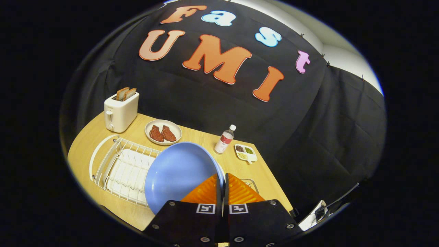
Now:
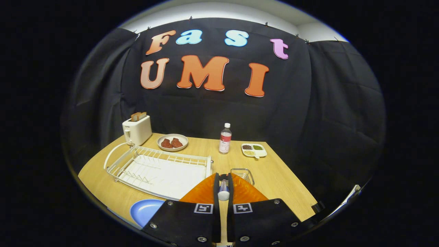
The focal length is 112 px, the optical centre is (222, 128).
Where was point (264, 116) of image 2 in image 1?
[260, 120]
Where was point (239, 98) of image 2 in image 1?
[244, 96]
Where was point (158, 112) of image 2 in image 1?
[148, 88]
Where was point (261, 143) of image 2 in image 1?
[251, 146]
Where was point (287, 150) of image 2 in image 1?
[268, 155]
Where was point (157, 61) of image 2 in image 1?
[170, 32]
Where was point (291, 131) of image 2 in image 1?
[277, 139]
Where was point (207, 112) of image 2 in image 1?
[206, 103]
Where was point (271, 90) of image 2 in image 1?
[276, 98]
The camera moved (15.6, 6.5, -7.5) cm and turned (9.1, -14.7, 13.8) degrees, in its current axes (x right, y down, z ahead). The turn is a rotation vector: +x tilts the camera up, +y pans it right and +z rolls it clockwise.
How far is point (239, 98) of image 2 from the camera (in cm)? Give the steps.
Match in image 1: (244, 96)
Lens distortion: too large to triangulate
Depth by eye: about 74.9 cm
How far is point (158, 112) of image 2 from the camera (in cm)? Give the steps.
Match in image 1: (148, 88)
Lens distortion: too large to triangulate
Depth by eye: about 76.7 cm
